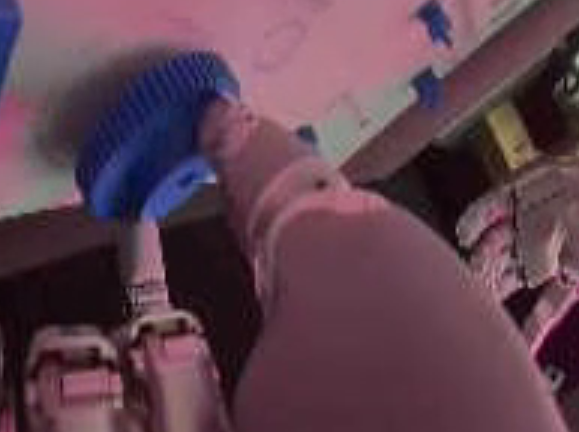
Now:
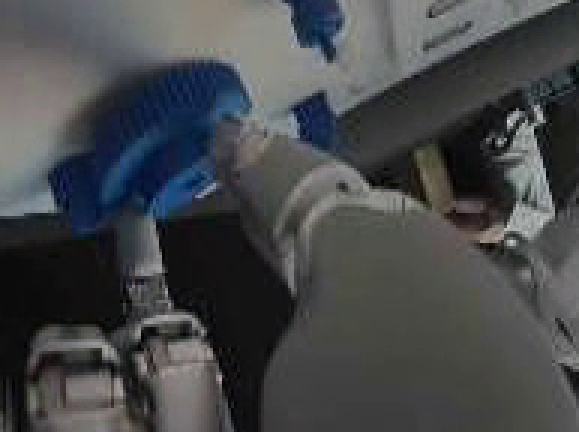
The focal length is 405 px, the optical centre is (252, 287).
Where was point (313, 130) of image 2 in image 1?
[428, 93]
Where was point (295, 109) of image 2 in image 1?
[413, 81]
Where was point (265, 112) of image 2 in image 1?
[396, 87]
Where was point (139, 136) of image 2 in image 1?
moved
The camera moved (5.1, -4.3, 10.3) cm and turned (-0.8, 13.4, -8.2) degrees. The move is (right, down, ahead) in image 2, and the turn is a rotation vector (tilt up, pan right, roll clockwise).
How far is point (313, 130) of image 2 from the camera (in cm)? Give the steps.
Same point in image 1: (428, 93)
Lens distortion: too large to triangulate
Depth ≈ 20.3 cm
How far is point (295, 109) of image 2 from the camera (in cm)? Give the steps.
Same point in image 1: (413, 81)
Lens distortion: too large to triangulate
Depth ≈ 20.7 cm
